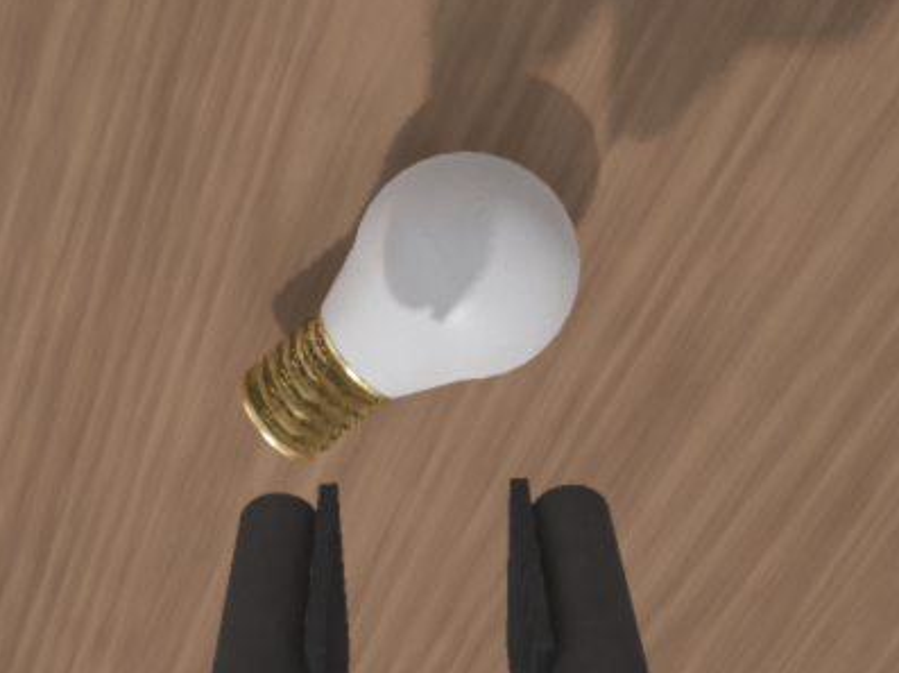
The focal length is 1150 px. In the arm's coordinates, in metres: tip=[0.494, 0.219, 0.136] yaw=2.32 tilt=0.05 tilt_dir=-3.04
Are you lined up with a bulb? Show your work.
Bulb: at (422, 300)
Going straight down, the gripper lands at: (408, 344)
Gap right in the picture ~ 0.002 m
Gap up in the picture ~ 0.008 m
Picture right, in the arm's axes = (cos(yaw), sin(yaw)) = (cos(2.32), sin(2.32)) = (-0.681, 0.732)
Picture up, in the arm's axes = (-sin(yaw), cos(yaw)) = (-0.732, -0.681)
Move = gap right * picture right + gap up * picture up = 0.002 * (-0.681, 0.732) + 0.008 * (-0.732, -0.681) = (-0.007, -0.004) m
Target = tip + move = (0.494, 0.219) + (-0.007, -0.004) = (0.487, 0.215) m
Distance to move = sqrt((-0.007)**2 + (-0.004)**2) = 0.008 m
Lined up (within 0.02 m)? 0.008 < 0.02, so yes
